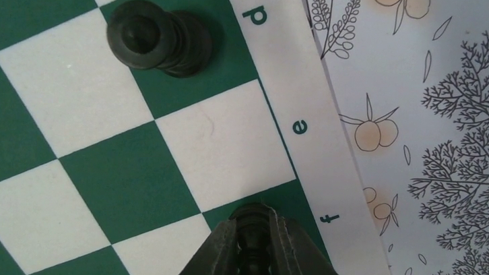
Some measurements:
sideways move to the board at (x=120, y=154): left 4.8 centimetres
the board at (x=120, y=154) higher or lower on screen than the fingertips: higher
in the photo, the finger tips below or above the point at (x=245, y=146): below
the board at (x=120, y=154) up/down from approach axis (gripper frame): up 2.3 centimetres
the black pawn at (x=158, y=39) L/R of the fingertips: left
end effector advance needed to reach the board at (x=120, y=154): 1.3 centimetres
